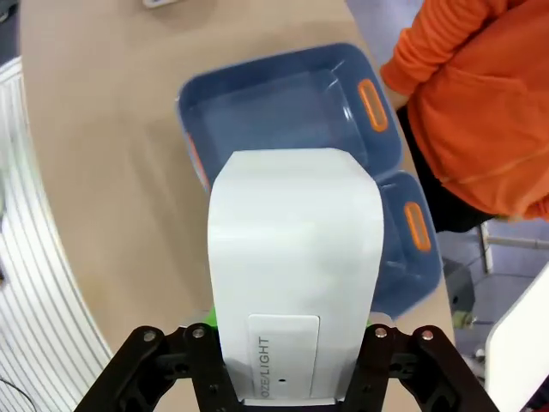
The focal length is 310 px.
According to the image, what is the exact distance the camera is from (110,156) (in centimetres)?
40.0

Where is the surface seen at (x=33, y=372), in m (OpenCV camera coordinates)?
(-0.524, 0.348, 0.456)

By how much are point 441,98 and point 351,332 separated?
22.35 inches

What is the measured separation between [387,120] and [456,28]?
0.708ft

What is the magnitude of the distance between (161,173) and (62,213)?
164 millimetres

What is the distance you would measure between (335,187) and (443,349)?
67 millimetres

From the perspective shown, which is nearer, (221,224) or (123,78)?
(221,224)

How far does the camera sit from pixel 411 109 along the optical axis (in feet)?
1.99

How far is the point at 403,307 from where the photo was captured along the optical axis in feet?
1.41

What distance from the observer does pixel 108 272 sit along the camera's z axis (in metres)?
0.40

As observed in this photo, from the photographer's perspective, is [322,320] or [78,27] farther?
[78,27]

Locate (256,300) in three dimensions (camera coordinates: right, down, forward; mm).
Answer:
(-5, 24, 83)

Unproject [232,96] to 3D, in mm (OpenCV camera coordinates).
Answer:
(-63, -171, 440)

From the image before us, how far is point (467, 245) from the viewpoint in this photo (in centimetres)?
172.0

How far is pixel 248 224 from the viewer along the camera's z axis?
0.249 feet

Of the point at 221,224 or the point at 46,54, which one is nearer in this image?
the point at 221,224

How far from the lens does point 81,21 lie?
37.9 cm

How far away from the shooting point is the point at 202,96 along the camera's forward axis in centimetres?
40.9

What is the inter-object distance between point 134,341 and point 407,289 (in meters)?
0.47

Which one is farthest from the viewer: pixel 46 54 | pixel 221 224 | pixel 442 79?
pixel 442 79

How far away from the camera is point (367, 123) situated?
1.526 feet

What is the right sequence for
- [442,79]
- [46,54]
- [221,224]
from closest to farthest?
[221,224] → [46,54] → [442,79]

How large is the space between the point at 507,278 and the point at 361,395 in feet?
8.26
